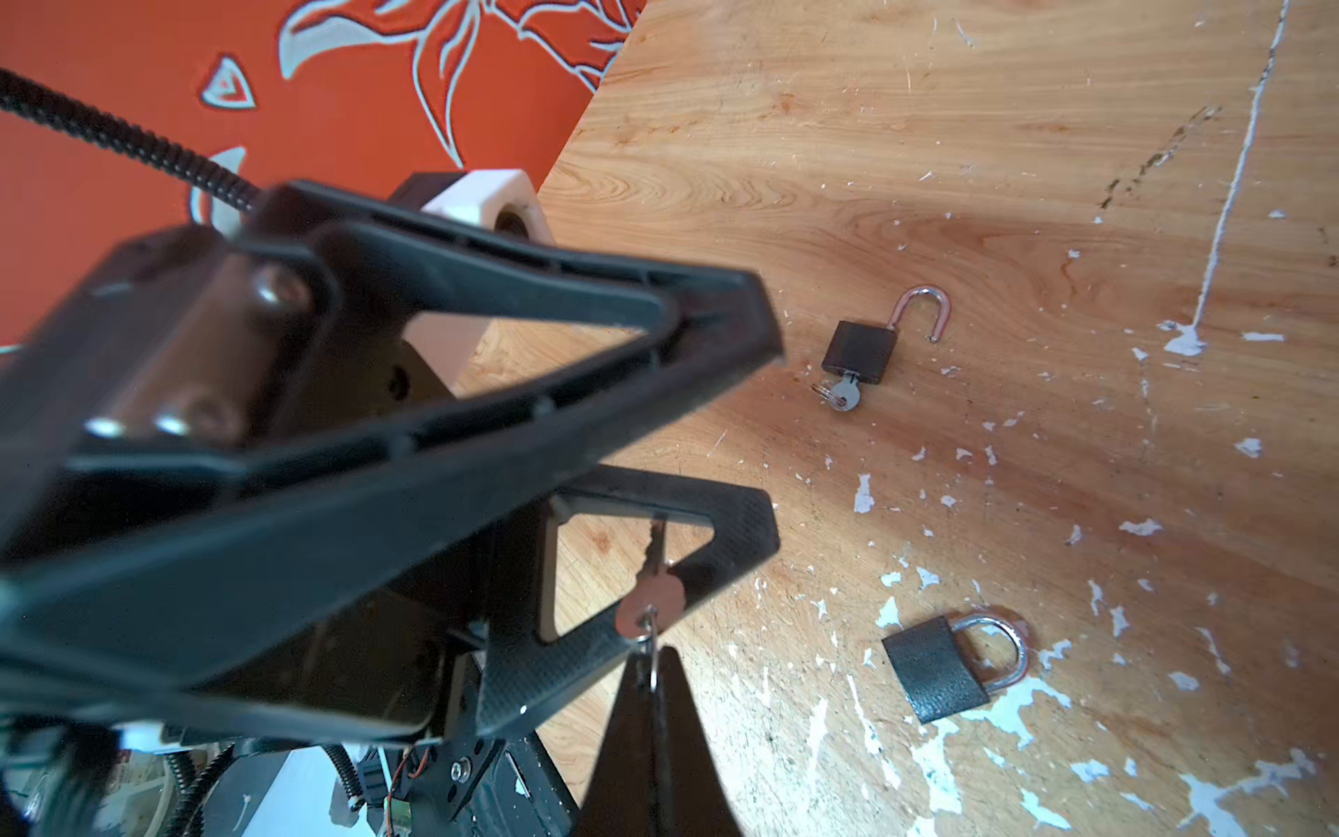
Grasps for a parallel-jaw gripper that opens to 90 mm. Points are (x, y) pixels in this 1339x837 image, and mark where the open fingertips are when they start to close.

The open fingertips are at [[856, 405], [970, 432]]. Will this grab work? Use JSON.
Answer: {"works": false, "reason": "slips"}

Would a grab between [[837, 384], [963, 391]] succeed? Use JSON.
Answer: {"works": false, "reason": "finger_hits_object"}

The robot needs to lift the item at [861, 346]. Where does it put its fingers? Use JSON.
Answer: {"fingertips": [[810, 361], [905, 384]]}

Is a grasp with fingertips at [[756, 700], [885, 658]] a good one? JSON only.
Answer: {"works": false, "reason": "finger_hits_object"}

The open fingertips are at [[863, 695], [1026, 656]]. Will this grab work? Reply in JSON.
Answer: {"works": true}

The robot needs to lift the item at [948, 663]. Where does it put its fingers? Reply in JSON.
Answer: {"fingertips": [[878, 688], [994, 647]]}

